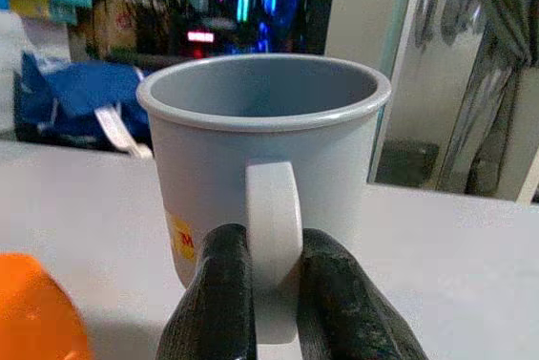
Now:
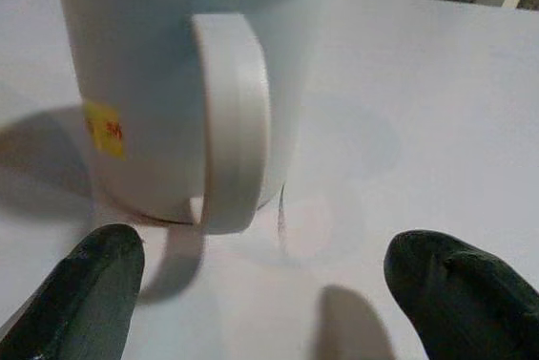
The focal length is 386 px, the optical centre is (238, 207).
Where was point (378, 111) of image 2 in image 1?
hidden
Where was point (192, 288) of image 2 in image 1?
out of view
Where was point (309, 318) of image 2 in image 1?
out of view
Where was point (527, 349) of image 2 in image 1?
on the gripper
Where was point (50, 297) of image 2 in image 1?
on the gripper
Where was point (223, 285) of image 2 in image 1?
out of view
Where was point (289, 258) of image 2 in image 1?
out of view
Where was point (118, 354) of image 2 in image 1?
on the gripper
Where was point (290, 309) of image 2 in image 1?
out of view
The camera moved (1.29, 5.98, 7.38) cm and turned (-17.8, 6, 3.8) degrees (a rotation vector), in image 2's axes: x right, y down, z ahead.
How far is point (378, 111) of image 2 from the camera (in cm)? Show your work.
Match in image 1: hidden, so can't triangulate
Depth ≈ 21.4 cm
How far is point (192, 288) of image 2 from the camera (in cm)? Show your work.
Match in image 1: out of view, so can't triangulate
Depth ≈ 12.0 cm
